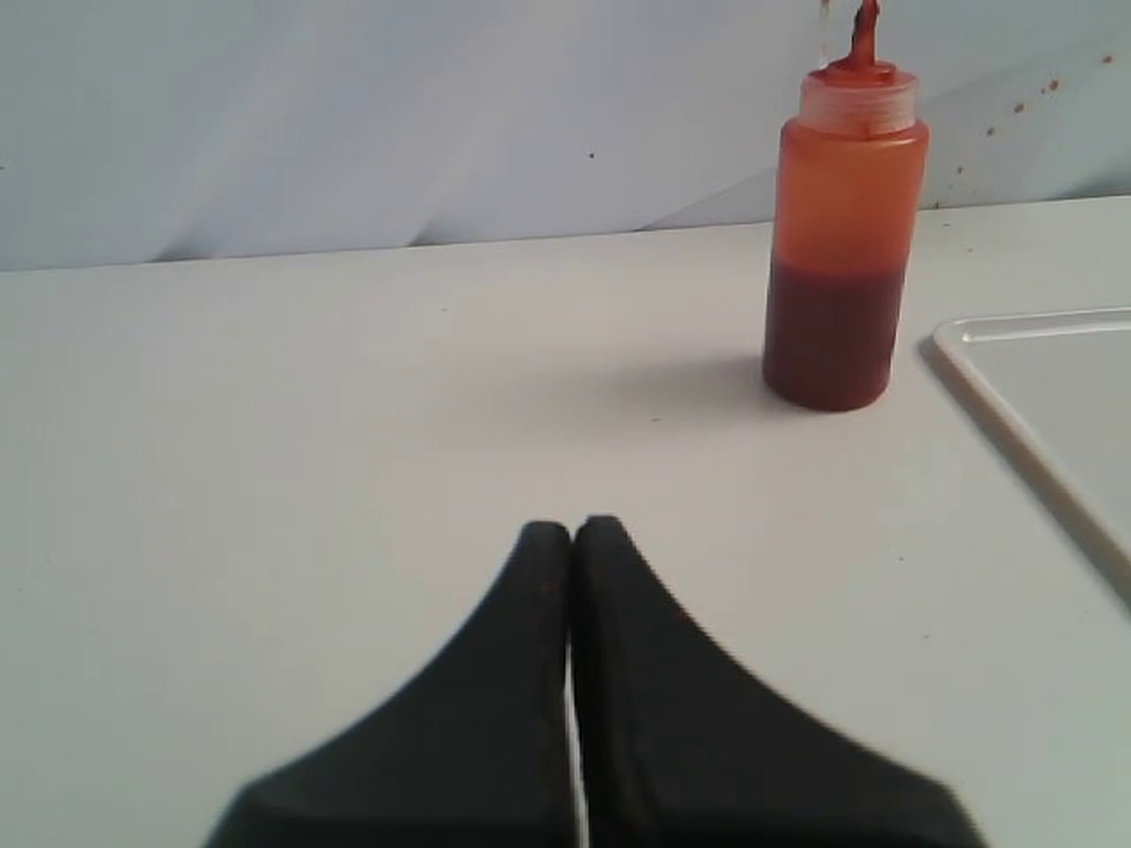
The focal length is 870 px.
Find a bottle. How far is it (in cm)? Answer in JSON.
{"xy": [847, 219], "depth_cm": 41.5}
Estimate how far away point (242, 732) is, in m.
0.310
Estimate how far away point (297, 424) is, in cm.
47.3
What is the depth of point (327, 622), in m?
0.350
